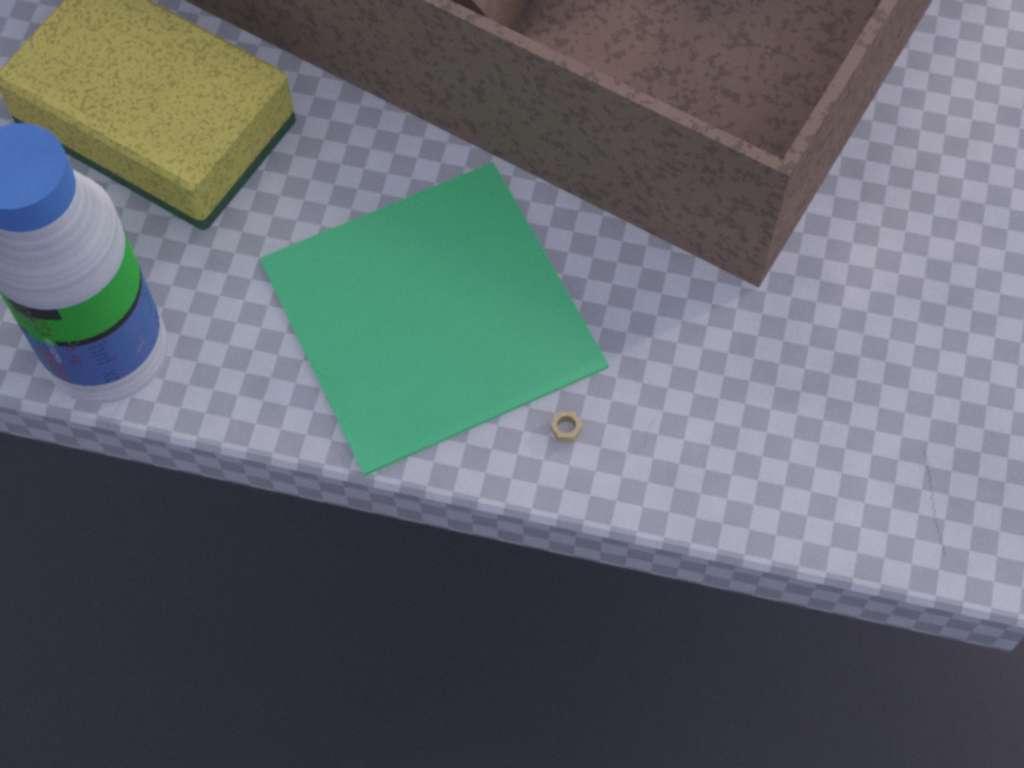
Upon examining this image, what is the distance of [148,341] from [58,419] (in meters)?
0.046

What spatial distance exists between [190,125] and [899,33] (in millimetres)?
264

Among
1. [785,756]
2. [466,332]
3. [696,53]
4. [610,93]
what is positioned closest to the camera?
[610,93]

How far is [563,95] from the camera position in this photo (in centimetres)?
56.6

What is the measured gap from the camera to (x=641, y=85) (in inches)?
25.06

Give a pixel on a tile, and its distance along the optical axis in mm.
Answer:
(431, 317), 594 mm

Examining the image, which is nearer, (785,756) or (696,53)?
(696,53)

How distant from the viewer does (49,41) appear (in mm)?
612

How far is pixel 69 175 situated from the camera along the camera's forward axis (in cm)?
48.9

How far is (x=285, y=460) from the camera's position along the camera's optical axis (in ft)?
1.879

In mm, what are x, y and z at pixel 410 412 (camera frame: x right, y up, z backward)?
(-36, -10, -578)

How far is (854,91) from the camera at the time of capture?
0.578 metres

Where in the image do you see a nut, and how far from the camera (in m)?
[566,418], 0.576 m

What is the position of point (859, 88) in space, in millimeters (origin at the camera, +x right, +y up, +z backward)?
(124, 105, -586)

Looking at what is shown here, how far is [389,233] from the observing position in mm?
609

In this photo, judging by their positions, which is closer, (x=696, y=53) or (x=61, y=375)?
(x=61, y=375)

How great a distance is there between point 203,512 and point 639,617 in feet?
1.204

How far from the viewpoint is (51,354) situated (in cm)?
55.0

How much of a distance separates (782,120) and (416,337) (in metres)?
0.166
